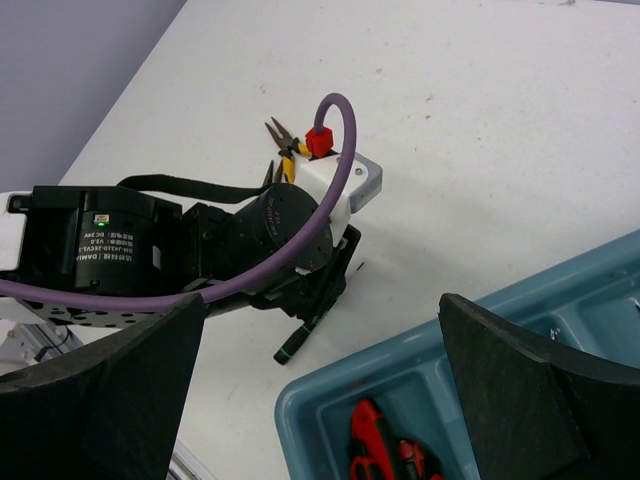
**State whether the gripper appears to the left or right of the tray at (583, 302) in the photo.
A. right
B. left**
B

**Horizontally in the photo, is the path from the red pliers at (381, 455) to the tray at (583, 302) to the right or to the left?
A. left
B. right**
B

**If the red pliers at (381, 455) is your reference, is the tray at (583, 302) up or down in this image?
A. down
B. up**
B

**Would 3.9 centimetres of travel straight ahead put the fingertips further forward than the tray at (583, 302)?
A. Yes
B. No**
B

